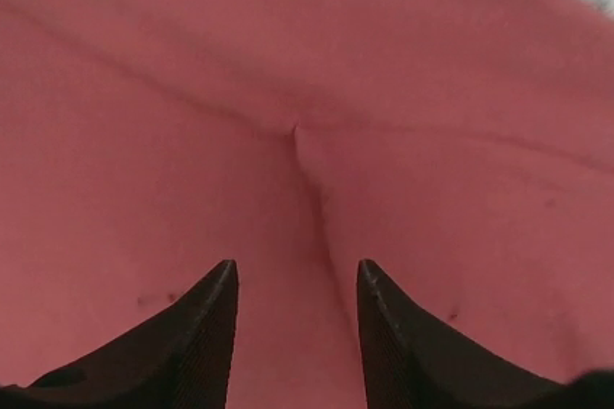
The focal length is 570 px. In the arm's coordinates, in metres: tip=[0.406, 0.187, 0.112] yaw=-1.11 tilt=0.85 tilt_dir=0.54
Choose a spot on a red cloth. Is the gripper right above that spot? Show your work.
Red cloth: pixel (131, 65)
Spot straight below the gripper: (318, 237)
Offset right in the image ≈ -0.082 m
Offset up in the image ≈ 0.074 m
Image right, in the arm's axes = (cos(yaw), sin(yaw)) = (cos(-1.11), sin(-1.11)) = (0.445, -0.896)
Image up, in the arm's axes = (-sin(yaw), cos(yaw)) = (0.896, 0.445)
Move = offset right × image right + offset up × image up = -0.082 × (0.445, -0.896) + 0.074 × (0.896, 0.445) = (0.030, 0.106) m
New position = tip + move = (0.406, 0.187) + (0.030, 0.106) = (0.436, 0.293) m
Length of the move = √(0.030² + 0.106²) = 0.110 m
Lined up (within 0.02 m)? 0.110 ≥ 0.02, so no
